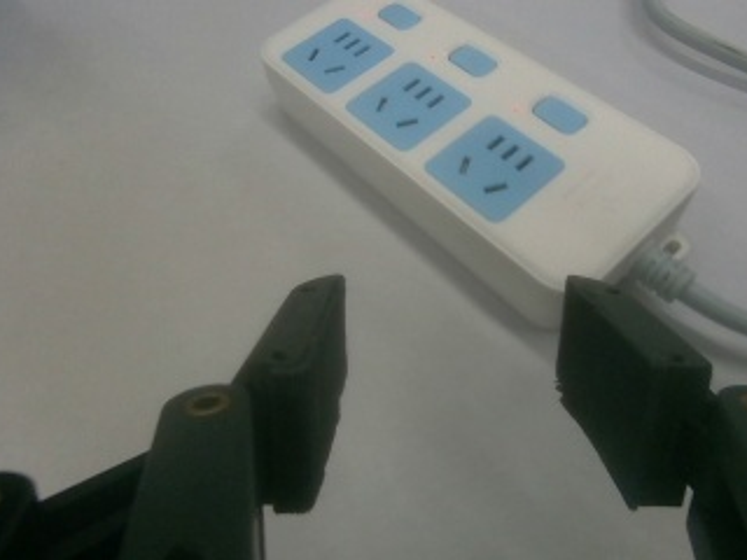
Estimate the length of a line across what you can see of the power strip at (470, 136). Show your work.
True size ≈ 7.3 cm
Edges: (406, 212), (533, 63)
Size in pixels = √((533 − 406)² + (212 − 63)²) = 196 px
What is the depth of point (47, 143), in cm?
23.1
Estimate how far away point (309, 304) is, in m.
0.089
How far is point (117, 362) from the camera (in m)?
0.175
